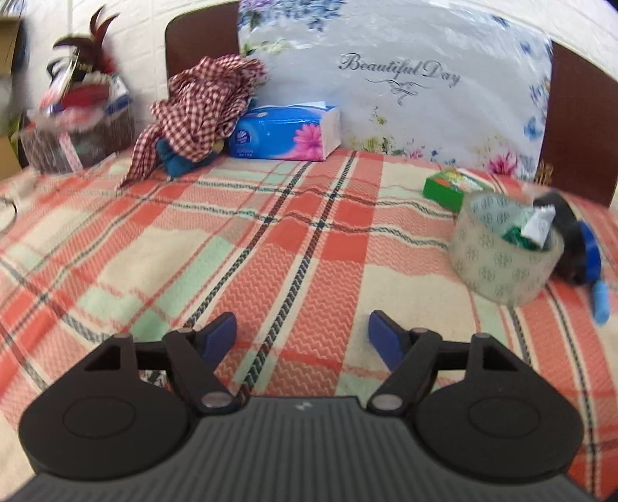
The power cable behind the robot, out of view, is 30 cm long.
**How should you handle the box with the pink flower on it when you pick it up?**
Grip its sides gently to avoid crushing it.

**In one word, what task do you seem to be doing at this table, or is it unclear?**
Unclear

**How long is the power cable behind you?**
The power cable behind you is 30 cm long.

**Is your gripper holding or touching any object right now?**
No, your gripper is open and isn't holding anything.

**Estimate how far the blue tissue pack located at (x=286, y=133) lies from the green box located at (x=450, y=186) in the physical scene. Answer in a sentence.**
The 3D distance between the green box located at (x=450, y=186) and the blue tissue pack located at (x=286, y=133) comes to 7.9 inches.

